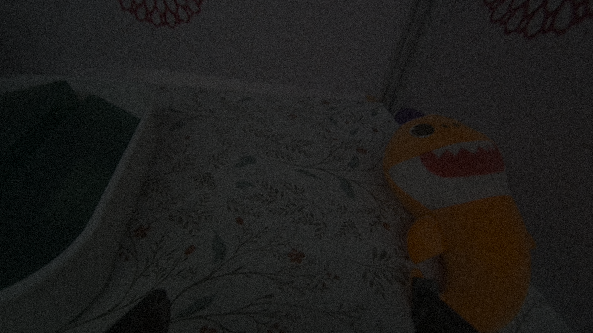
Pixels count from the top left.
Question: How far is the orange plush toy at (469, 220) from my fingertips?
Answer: Straight-line range from the fingertips to the orange plush toy at (469, 220): 7.5 inches.

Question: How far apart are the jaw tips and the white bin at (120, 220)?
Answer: The white bin at (120, 220) lies roughly 6.8 inches from the fingertips.

